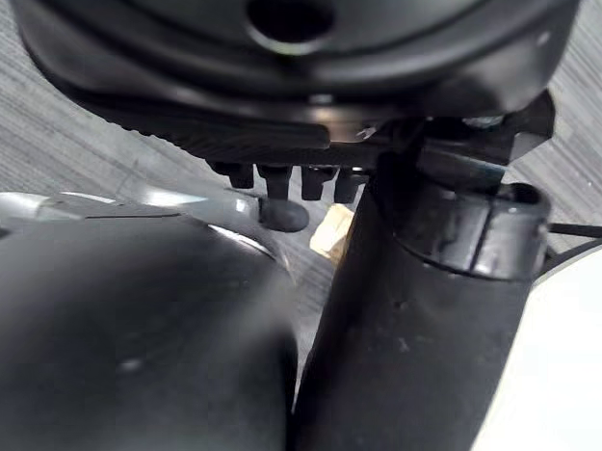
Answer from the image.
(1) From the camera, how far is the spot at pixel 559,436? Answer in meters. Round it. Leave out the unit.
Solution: 0.32
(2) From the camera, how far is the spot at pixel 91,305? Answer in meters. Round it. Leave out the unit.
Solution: 0.08
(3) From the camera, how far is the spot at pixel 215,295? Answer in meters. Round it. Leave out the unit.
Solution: 0.10
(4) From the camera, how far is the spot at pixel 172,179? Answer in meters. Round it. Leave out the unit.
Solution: 0.61
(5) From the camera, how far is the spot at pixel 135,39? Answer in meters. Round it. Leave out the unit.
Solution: 0.04
